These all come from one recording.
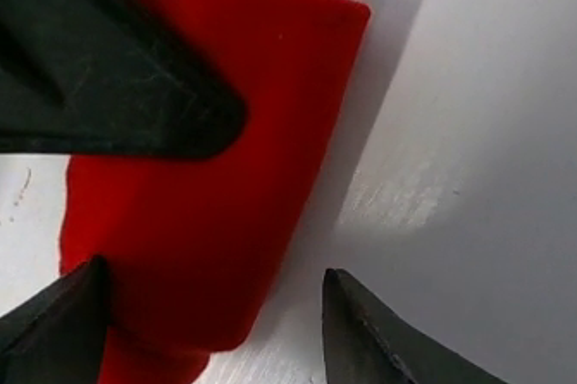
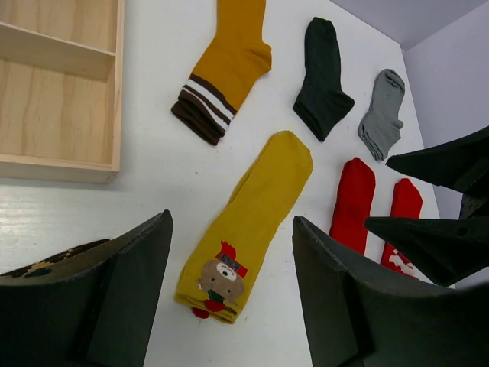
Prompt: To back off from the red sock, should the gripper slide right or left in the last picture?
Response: Left

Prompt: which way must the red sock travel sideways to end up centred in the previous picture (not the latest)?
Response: Right

